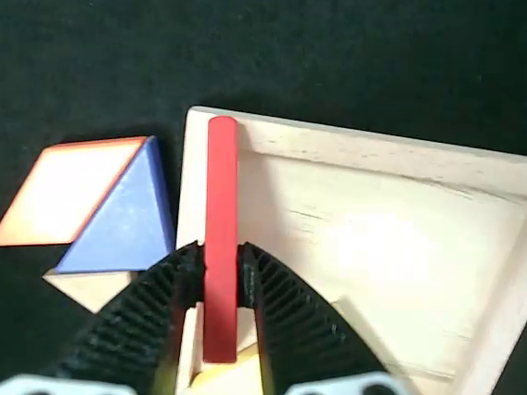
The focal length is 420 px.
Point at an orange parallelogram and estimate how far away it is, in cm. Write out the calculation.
Location: (64, 191)
Edges: (33, 165), (95, 210)
Size in the image = √((95 − 33)² + (210 − 165)²) = 77 px
Real size ≈ 2.6 cm
Depth = focal length × real size / size in the image = 420 × 2.6 / 77 = 14.2 cm
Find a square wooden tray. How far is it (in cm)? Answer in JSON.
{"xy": [371, 159], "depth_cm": 13.5}
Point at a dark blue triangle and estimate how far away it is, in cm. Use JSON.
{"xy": [123, 220], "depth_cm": 15.0}
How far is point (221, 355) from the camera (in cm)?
12.2
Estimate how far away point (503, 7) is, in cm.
11.9
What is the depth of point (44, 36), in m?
0.139
